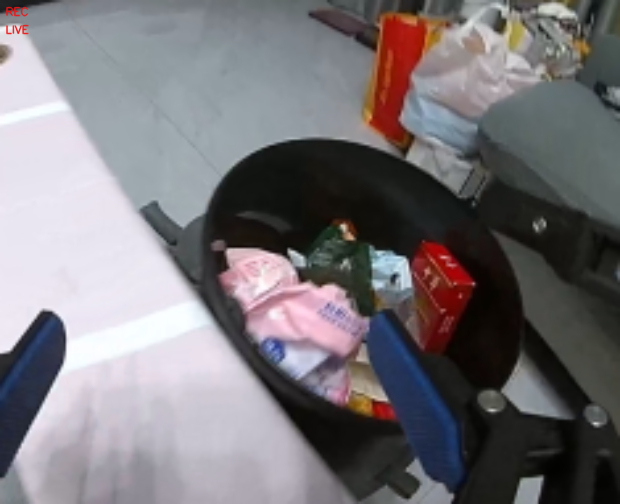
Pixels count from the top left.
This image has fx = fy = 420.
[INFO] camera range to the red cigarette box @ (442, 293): 27.8 cm
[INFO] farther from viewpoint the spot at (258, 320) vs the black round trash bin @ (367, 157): the black round trash bin @ (367, 157)
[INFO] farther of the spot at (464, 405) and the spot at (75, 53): the spot at (75, 53)
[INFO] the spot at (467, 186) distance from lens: 98.2 cm
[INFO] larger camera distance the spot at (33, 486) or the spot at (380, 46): the spot at (380, 46)
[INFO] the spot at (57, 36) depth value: 122.1 cm
